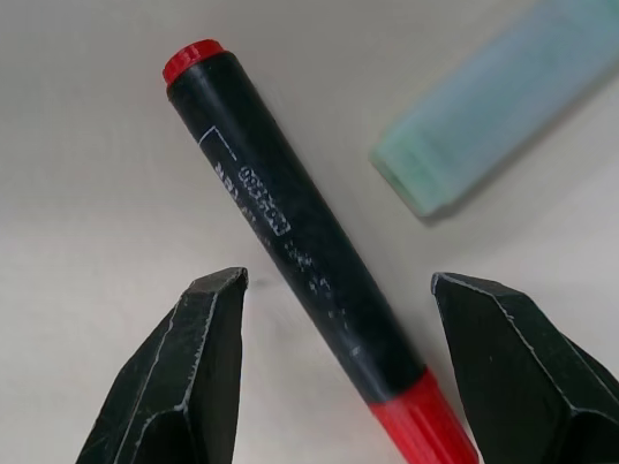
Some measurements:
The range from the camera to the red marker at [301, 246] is 10.7 centimetres.
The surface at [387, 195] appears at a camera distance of 12.2 centimetres.
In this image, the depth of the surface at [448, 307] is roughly 10.5 centimetres.
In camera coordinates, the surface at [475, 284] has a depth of 9.1 centimetres.
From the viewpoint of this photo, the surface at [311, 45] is 12.0 centimetres away.
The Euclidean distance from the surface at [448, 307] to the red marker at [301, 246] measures 3.7 centimetres.
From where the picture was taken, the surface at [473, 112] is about 11.9 centimetres away.
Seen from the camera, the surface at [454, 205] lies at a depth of 12.3 centimetres.
